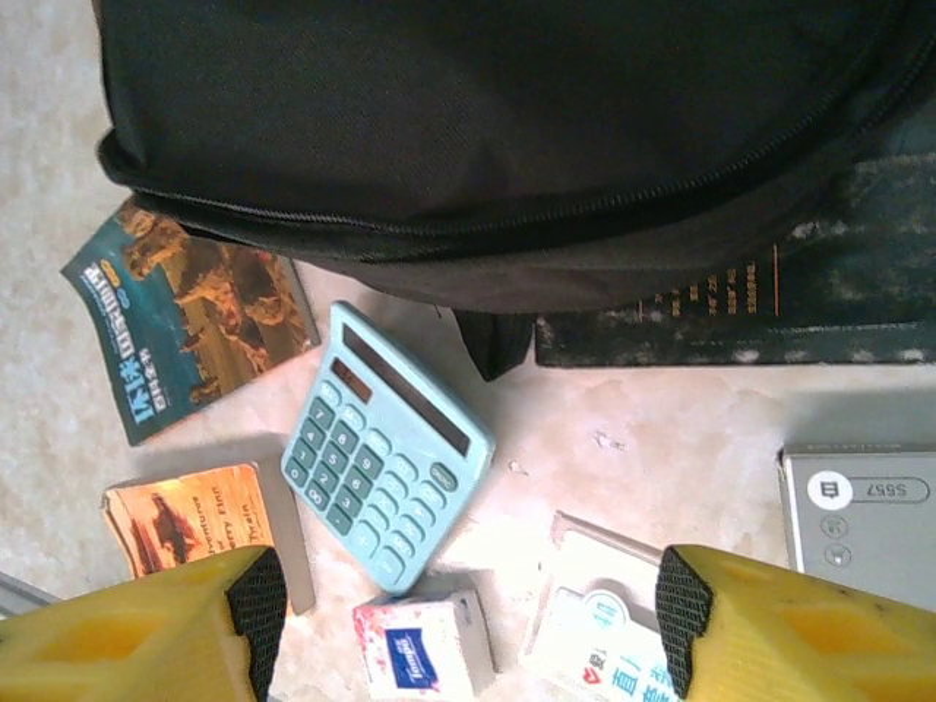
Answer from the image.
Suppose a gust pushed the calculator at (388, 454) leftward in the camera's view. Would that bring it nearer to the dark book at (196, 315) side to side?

Yes

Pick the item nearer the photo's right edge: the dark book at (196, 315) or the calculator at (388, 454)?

The calculator

